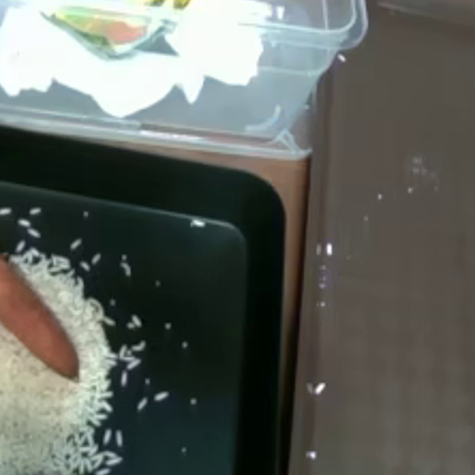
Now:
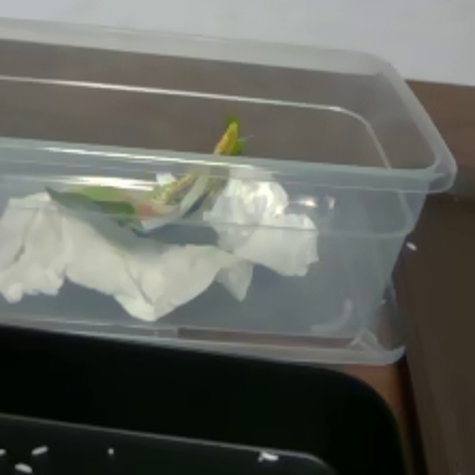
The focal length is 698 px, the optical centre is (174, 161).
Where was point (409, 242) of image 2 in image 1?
[339, 58]
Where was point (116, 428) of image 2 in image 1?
[91, 198]
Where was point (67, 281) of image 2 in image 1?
[55, 82]
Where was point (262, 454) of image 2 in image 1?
[193, 221]
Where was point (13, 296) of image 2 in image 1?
[13, 91]
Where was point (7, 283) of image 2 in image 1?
[7, 80]
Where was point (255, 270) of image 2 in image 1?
[205, 80]
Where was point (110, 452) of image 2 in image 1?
[85, 214]
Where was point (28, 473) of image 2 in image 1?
[28, 227]
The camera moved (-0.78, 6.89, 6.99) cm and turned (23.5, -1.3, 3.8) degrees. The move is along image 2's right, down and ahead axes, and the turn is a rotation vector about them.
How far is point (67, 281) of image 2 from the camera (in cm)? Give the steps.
Match in image 1: (55, 82)
Lens distortion: small
Without the rotation = (55, 82) rotated by (-23.5, 1.3, -3.8) degrees = (72, 383)
Disparity in y = 383 - 281 = 102 px
Pixels from centre = 383 - 161 = 222 px
Depth = (focal length * move down - pixels from centre * move ahead) / disparity = (698 * 6.89 - 222 * 6.99) / 102 = (4809.22 - 1551.78) / 102 = 3257.44 / 102 = 31.9 cm
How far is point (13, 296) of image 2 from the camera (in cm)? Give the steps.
Match in image 1: (13, 91)
Lens distortion: small
Without the rotation = (13, 91) rotated by (-23.5, 1.3, -3.8) degrees = (28, 395)
Disparity in y = 395 - 296 = 99 px
Pixels from centre = 395 - 161 = 234 px
Depth = (focal length * move down - pixels from centre * move ahead) / disparity = (698 * 6.89 - 234 * 6.99) / 99 = (4809.22 - 1635.66) / 99 = 3173.56 / 99 = 32.1 cm
